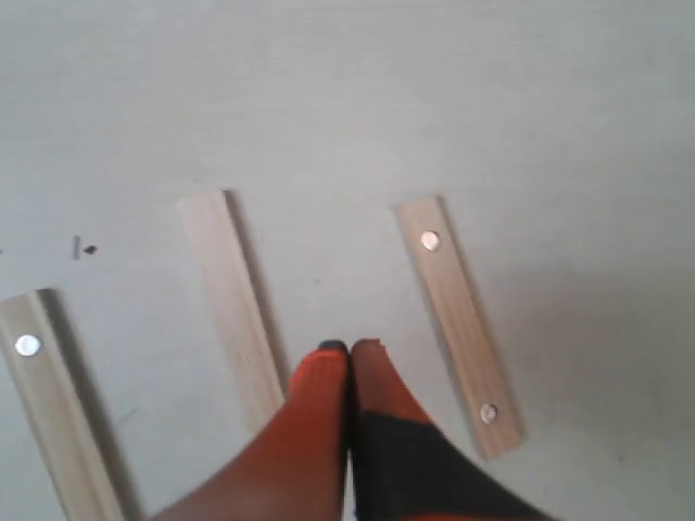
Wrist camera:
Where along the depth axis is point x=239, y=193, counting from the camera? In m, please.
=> 0.210
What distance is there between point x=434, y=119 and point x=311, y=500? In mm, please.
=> 192
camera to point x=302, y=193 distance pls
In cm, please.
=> 21.5
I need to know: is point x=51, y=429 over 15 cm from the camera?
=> Yes
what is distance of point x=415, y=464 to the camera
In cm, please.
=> 7.1
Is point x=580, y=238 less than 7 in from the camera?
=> No
